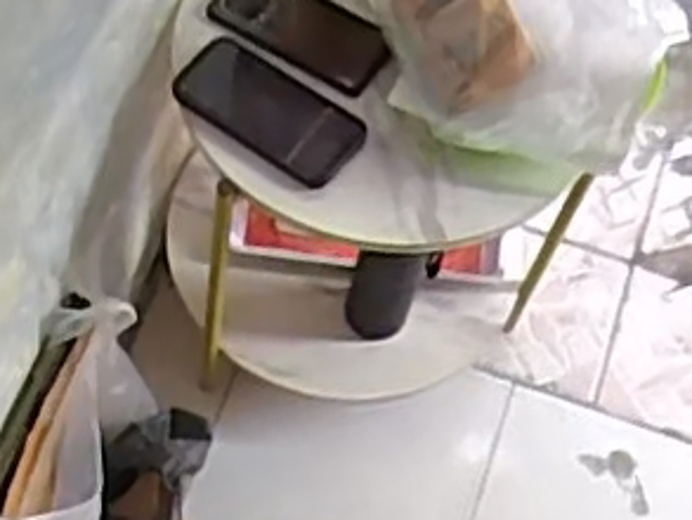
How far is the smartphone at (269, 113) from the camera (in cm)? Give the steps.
Edge pixels: (191, 61), (346, 162)
True size across the line of sight ≈ 16.6 cm
Apparent size = sqrt((346 - 191)^2 + (162 - 61)^2) = 185 px
Focal length ≈ 1380 px
Distance = focal length * true size / apparent size = 1380 * 16.6 / 185 = 123.8 cm
